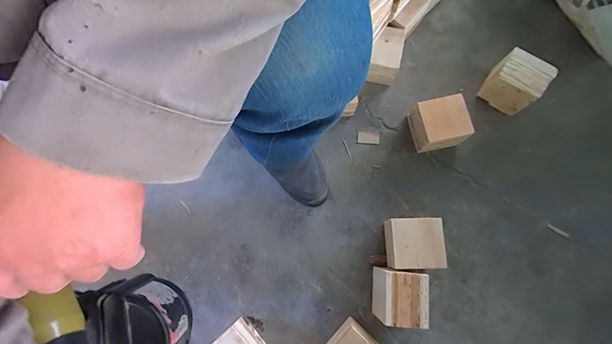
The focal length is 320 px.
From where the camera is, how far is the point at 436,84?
746 mm

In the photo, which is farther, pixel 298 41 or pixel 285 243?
pixel 285 243

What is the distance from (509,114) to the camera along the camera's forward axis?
744mm

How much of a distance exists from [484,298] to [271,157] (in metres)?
0.52

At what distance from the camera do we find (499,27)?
2.719ft

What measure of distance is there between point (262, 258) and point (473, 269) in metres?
0.45

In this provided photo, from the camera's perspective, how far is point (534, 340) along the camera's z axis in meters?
0.63

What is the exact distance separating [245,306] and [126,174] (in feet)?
1.78

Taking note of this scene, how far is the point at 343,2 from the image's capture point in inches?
8.83

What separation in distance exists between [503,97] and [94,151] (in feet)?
2.63

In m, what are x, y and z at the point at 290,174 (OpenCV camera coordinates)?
(-0.031, 0.005, 0.636)

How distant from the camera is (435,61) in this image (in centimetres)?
77.2

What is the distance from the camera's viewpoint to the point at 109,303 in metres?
0.40

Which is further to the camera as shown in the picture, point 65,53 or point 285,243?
point 285,243

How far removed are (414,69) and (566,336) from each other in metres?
0.64

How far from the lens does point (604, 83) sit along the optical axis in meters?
0.75

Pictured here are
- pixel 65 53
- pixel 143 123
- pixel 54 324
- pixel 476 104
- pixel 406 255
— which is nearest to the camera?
pixel 65 53

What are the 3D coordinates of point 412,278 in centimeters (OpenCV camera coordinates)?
(19.2, 19.2, 57.0)

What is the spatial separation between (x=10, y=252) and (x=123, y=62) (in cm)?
12.6

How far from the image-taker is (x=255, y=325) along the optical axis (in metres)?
0.64

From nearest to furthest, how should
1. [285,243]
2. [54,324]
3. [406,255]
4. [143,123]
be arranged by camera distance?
[143,123] < [54,324] < [406,255] < [285,243]

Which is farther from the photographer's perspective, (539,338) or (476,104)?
(476,104)

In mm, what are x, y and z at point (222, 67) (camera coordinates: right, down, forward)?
(-48, -61, 183)
